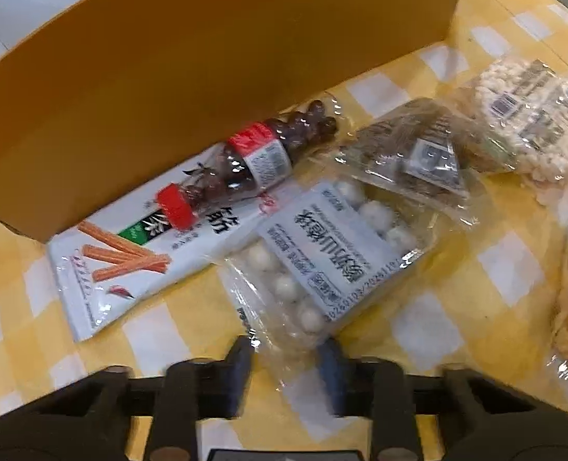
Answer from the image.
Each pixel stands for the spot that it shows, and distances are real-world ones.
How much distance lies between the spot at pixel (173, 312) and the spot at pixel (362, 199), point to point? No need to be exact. 0.10 meters.
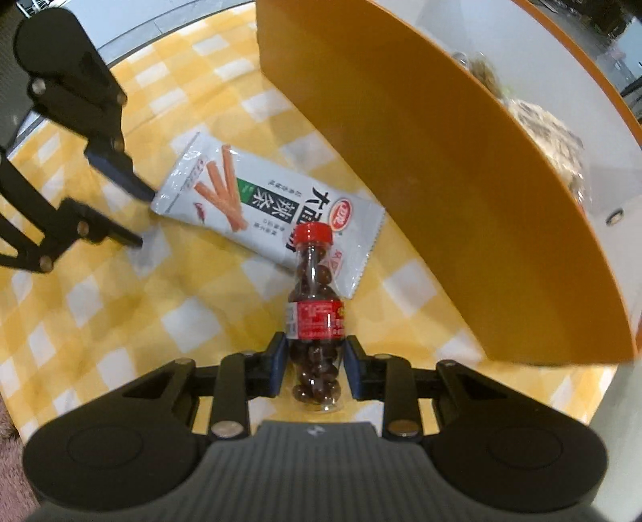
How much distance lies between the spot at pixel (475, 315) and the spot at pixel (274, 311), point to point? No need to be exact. 0.12 meters.
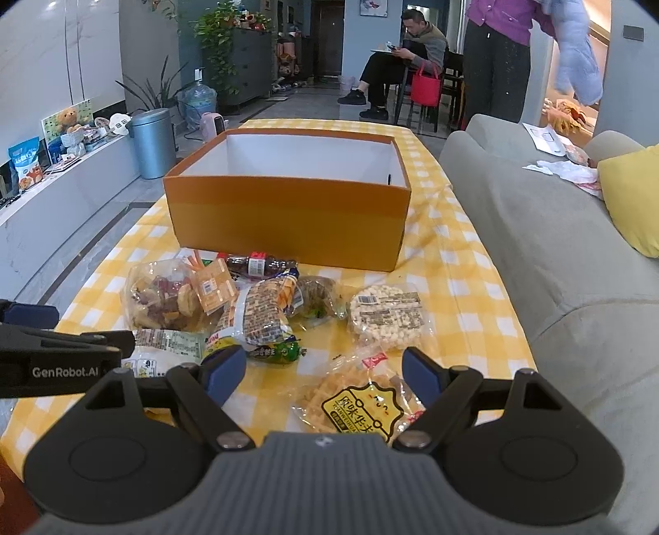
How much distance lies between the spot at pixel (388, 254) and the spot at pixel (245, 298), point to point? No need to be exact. 0.19 meters.
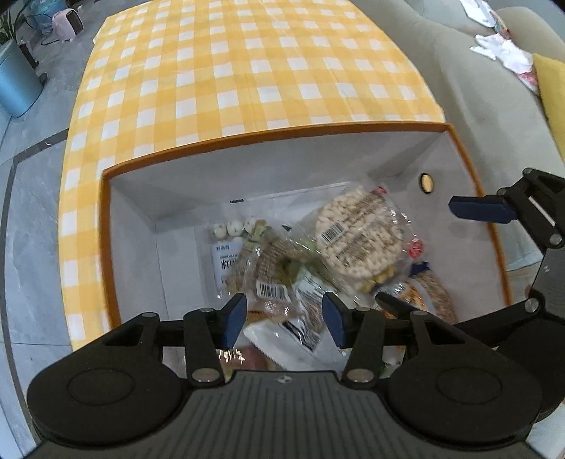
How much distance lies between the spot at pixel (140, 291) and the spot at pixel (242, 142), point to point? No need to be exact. 0.14 meters.
